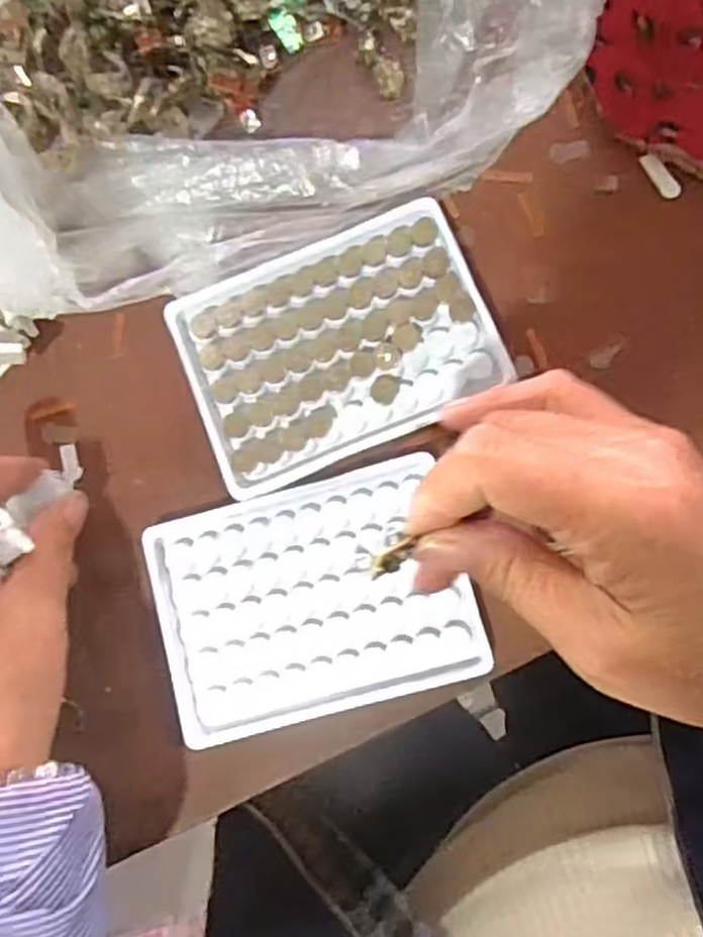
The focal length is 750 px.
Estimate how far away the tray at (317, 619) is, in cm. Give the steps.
Endpoints: (167, 667), (473, 588)
Physical span ≈ 13.4 cm
Span in pixels = √((473 - 167)² + (667 - 588)²) = 316 px
Distance from the camera = focal length · physical span / span in pixels = 750 · 13.4 / 316 = 31.8 cm
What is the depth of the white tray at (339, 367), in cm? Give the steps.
Endpoints: (197, 409), (480, 292)
Physical span ≈ 13.4 cm
Span in pixels = √((480 - 197)² + (409 - 292)²) = 306 px
Distance from the camera = focal length · physical span / span in pixels = 750 · 13.4 / 306 = 32.8 cm
